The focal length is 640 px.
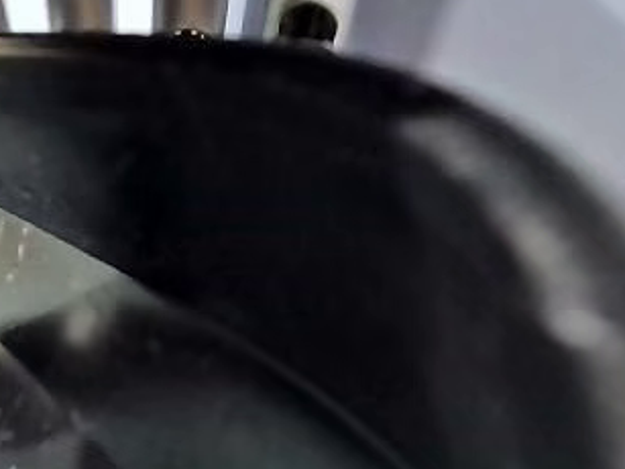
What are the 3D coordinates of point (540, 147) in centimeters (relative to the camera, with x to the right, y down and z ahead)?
(2.3, -1.0, 7.6)

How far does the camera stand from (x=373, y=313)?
0.306 feet

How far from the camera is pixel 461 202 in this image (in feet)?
0.24

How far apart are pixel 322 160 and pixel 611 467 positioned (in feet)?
0.13

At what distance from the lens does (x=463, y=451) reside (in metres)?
0.09

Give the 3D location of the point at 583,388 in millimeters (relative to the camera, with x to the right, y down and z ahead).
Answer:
(25, 14, 71)

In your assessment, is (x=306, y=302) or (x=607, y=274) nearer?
(x=607, y=274)

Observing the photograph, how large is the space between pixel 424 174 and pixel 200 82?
2.9cm

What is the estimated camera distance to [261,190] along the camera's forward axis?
88mm

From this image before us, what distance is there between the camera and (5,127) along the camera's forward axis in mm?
94

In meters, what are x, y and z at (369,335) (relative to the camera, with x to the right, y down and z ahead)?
(0.007, 0.014, 0.096)

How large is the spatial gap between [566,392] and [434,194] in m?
0.02

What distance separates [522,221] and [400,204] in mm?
13

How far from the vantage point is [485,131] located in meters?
0.07

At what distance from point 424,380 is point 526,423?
0.01 m

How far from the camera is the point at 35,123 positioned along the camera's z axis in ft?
0.30

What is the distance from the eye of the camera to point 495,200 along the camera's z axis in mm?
72

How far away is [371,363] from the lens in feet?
0.32
